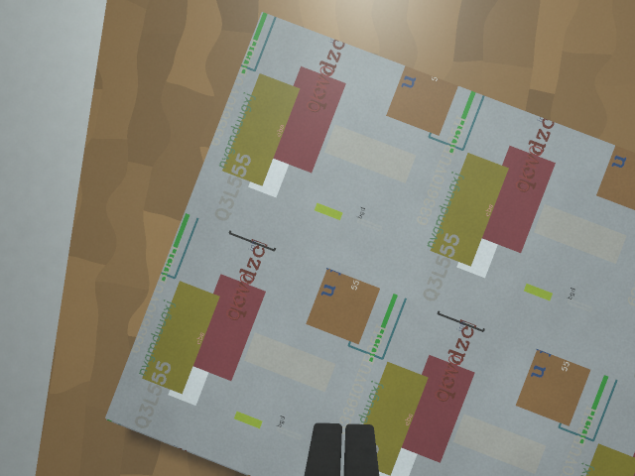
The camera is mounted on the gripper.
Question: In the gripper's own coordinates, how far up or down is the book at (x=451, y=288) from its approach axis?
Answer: 1.2 in up

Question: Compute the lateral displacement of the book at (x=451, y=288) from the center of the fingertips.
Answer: 1.4 in right

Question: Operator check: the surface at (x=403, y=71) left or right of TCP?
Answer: right

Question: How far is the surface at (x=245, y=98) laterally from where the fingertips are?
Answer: 1.3 in left

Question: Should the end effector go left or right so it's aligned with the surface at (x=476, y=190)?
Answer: right

